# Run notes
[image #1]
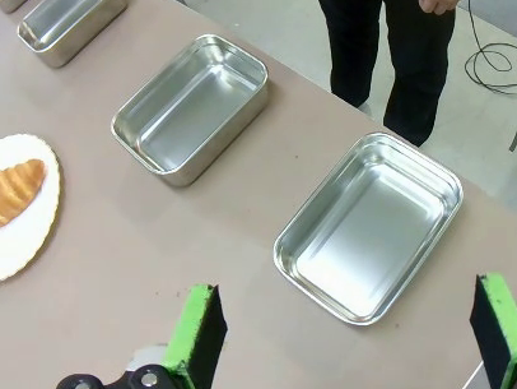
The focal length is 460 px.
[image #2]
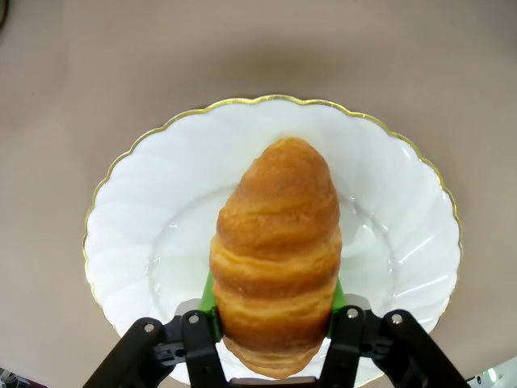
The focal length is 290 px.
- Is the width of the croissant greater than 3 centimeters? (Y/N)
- Y
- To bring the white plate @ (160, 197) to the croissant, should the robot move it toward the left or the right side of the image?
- right
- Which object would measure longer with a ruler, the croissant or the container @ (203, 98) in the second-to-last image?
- the container
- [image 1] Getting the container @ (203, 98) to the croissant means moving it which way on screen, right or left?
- left
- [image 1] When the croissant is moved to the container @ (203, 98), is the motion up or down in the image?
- up
